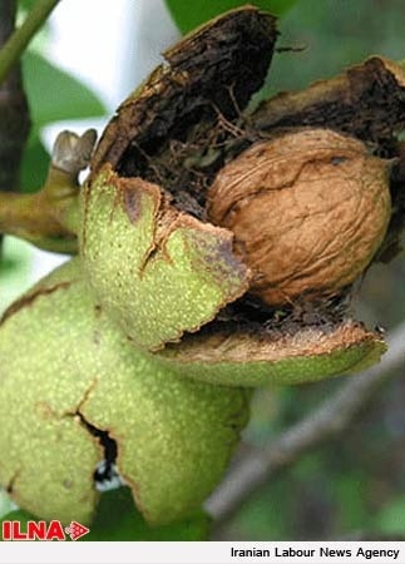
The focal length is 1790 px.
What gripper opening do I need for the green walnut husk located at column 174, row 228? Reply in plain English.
It measures about 6.1 centimetres.
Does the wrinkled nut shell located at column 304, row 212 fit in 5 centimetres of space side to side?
Yes.
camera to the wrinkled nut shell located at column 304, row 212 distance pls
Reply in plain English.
Roughly 35.1 centimetres.
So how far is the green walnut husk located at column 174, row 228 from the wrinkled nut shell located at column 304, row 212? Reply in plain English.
About 3.2 centimetres, straight-line.
